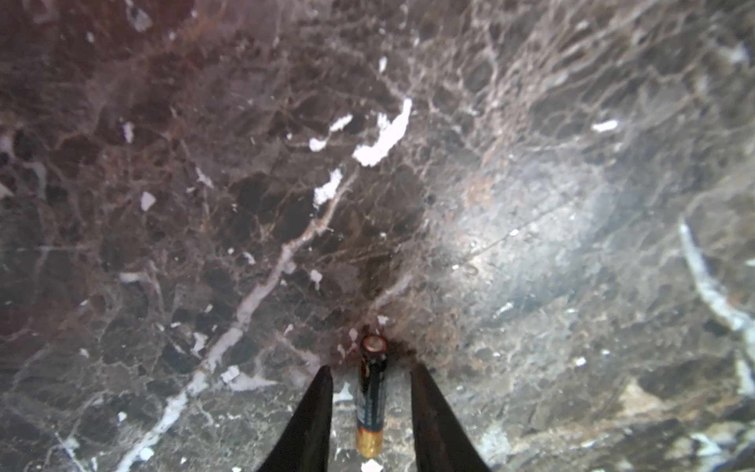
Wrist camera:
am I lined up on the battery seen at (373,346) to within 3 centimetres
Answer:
Yes
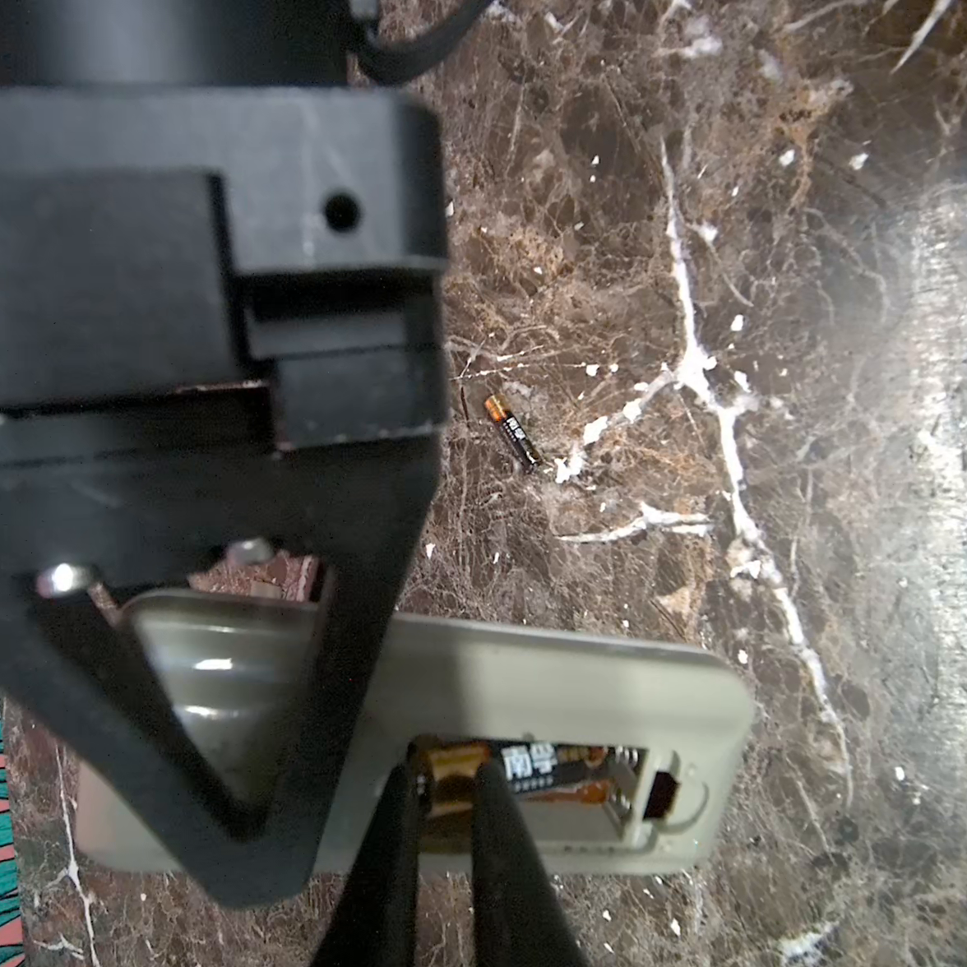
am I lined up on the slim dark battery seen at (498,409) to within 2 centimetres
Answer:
No
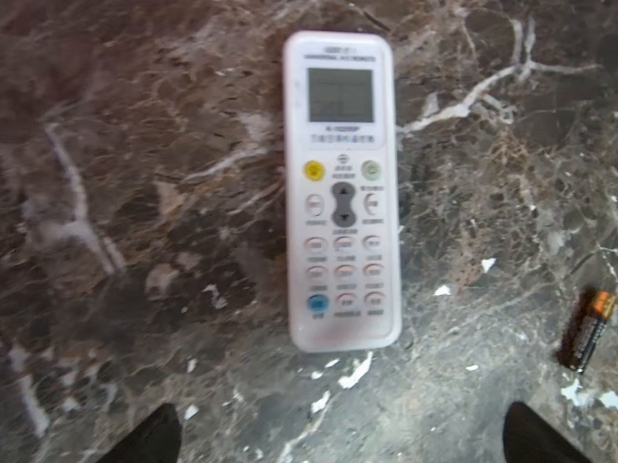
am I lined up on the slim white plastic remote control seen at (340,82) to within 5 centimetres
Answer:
No
